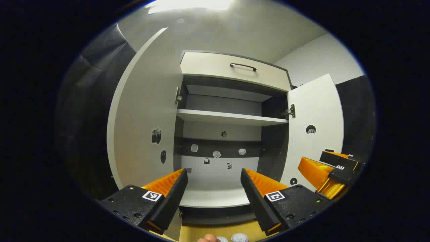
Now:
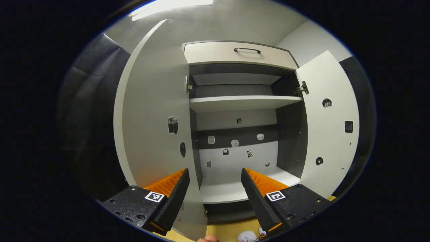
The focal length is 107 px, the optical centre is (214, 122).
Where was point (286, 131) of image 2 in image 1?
[268, 149]
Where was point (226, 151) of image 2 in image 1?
[207, 160]
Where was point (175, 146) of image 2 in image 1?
[156, 153]
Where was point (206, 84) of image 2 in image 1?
[198, 94]
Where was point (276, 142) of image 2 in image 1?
[257, 158]
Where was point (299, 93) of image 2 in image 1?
[286, 116]
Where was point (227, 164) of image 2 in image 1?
[207, 173]
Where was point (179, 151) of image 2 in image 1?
[160, 158]
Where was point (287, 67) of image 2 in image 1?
[280, 88]
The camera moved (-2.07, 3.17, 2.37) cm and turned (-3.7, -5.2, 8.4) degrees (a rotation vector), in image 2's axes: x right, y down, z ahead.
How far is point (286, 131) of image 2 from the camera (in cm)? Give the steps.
In image 1: (268, 149)
Lens distortion: too large to triangulate
Estimated depth ≈ 47.2 cm
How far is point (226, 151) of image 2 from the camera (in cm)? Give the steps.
In image 1: (207, 160)
Lens distortion: too large to triangulate
Estimated depth ≈ 56.7 cm
